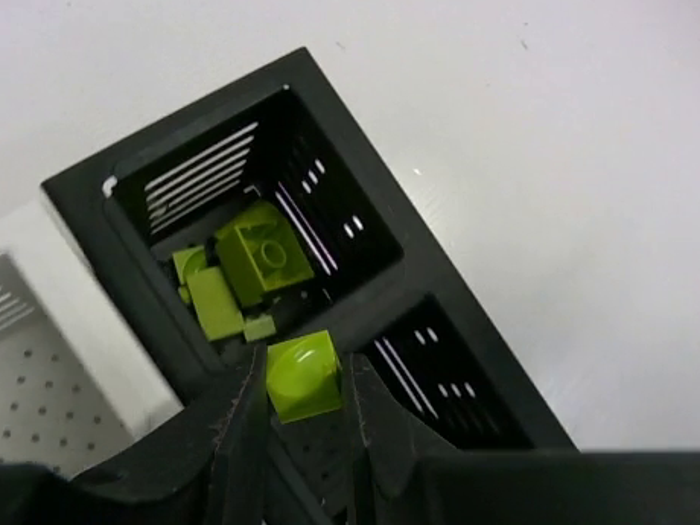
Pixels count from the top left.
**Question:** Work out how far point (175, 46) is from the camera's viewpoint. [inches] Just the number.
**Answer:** 13.8

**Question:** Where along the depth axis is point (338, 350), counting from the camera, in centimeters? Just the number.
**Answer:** 20.5

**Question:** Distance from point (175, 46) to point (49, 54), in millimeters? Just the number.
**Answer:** 69

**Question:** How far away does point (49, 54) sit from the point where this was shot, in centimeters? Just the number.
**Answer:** 32.7

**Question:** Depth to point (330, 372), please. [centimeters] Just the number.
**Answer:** 14.7

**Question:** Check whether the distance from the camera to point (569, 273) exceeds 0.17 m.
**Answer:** yep

